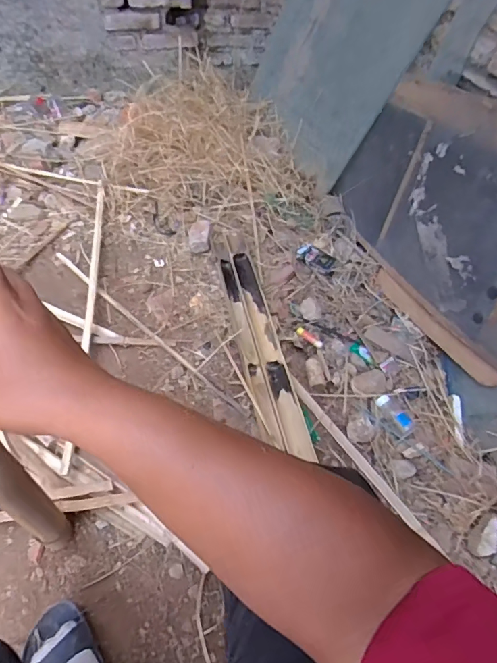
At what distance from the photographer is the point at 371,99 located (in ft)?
4.368

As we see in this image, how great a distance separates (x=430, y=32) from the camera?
1175 mm

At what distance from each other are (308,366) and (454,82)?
2.645 ft

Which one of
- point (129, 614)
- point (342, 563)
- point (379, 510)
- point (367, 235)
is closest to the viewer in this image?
point (342, 563)

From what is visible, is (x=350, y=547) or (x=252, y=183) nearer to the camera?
(x=350, y=547)

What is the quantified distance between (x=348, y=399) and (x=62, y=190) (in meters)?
1.098

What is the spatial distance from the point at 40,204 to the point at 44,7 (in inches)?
32.69

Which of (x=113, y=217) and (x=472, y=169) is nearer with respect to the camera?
(x=472, y=169)

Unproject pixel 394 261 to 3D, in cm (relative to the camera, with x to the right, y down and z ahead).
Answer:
(39.0, -18.7, 119.7)

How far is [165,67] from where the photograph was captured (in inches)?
70.97

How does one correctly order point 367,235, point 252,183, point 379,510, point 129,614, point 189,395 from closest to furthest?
point 379,510, point 129,614, point 189,395, point 367,235, point 252,183

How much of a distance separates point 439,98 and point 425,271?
0.406m

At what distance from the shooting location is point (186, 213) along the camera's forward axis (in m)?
1.419

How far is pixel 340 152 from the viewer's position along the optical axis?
143.9 centimetres

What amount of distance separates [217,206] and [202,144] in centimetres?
24.8

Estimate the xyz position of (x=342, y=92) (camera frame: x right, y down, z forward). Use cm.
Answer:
(30.3, -77.6, 144.9)

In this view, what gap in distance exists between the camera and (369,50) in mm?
1351

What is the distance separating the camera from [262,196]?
143.3cm

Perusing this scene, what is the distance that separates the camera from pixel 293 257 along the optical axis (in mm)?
1270

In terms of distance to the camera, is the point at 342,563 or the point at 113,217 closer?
the point at 342,563

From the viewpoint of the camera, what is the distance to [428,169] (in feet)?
3.514

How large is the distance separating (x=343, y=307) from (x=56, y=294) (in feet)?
2.510

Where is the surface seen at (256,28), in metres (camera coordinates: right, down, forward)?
(0.034, -1.237, 1.823)
